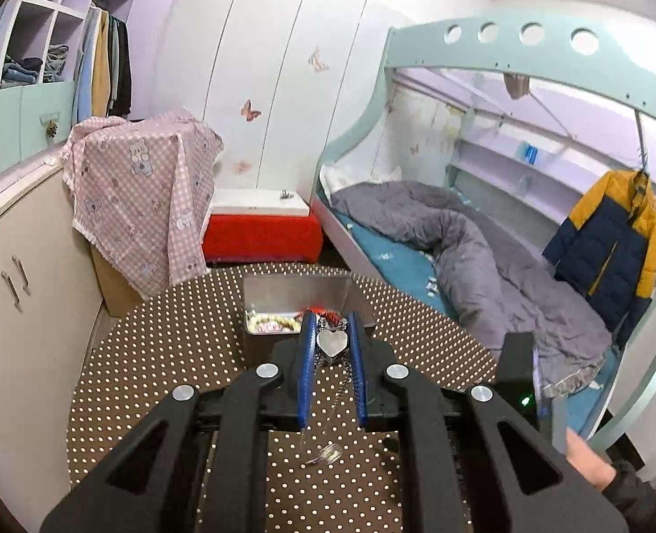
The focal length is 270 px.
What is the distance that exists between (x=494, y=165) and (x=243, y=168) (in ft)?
5.666

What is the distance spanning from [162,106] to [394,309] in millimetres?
1566

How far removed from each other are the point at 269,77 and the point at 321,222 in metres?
0.939

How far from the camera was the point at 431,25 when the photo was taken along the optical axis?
0.941 meters

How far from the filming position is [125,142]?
659 millimetres

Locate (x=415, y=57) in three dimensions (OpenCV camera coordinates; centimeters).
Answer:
(47.5, -112.8, 111.8)

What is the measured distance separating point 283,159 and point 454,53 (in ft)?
3.825

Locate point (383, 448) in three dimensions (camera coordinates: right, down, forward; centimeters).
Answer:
(5.5, 18.4, 23.0)

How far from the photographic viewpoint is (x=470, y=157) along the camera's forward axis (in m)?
1.827

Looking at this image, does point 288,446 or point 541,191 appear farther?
point 541,191

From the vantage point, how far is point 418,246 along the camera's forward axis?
128.9 cm

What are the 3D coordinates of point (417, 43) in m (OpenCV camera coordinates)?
(0.488, -1.213, 1.074)

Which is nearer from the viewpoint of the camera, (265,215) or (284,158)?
(265,215)

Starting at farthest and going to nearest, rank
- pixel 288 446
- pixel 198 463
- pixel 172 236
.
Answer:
pixel 172 236 > pixel 288 446 > pixel 198 463

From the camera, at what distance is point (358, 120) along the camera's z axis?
62.65 inches

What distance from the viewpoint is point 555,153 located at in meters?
1.191

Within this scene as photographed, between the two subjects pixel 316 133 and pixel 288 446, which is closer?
pixel 288 446

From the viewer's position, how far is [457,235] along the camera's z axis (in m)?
1.072

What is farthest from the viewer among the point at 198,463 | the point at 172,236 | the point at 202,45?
the point at 202,45

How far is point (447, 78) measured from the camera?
1188mm

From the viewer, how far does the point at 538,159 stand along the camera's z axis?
1.297 meters

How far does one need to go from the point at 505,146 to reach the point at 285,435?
2.078 meters

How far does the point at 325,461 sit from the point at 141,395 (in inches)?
7.59
